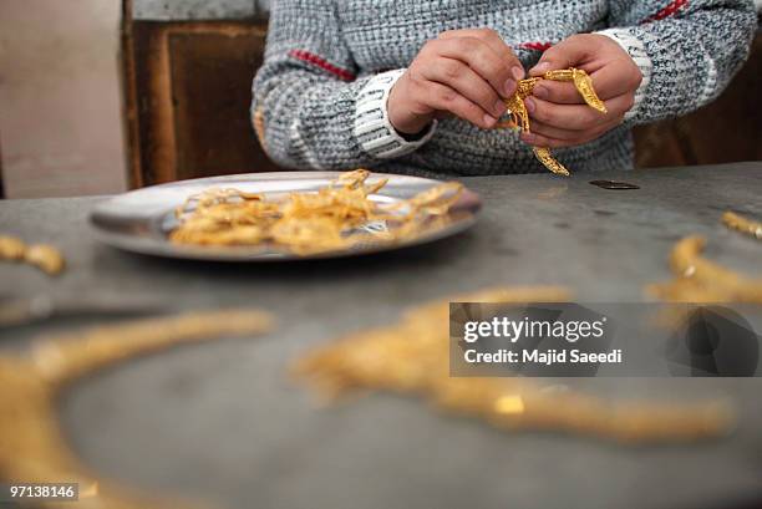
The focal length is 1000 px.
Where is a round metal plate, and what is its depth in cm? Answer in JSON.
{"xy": [161, 202], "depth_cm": 86.2}
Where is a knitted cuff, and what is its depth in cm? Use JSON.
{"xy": [636, 59], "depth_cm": 103.2}
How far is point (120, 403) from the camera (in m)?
0.60
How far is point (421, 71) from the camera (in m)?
0.99
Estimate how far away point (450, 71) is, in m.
0.96
